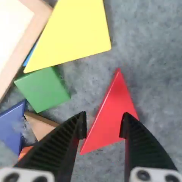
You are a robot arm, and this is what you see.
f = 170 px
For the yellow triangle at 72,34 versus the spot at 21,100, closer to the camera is the yellow triangle at 72,34.
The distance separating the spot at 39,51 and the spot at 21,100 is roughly 2.2 inches.
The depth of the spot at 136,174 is 2.9 inches.
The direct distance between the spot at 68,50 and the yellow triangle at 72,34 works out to 0.5 inches.
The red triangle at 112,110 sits 6.3 inches from the camera.
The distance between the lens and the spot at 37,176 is 2.9 inches.
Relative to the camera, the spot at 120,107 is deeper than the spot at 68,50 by 1.0 inches.
